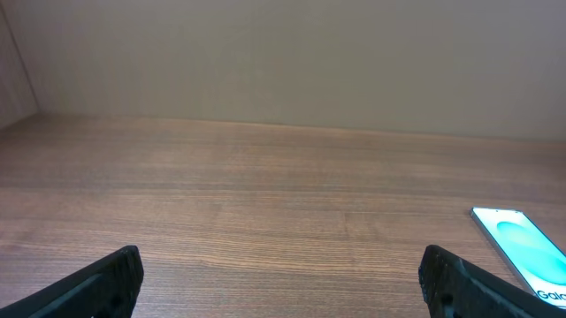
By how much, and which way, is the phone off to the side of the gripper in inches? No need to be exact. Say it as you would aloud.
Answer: Eleven inches right
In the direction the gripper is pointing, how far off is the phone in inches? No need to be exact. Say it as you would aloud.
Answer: Seven inches
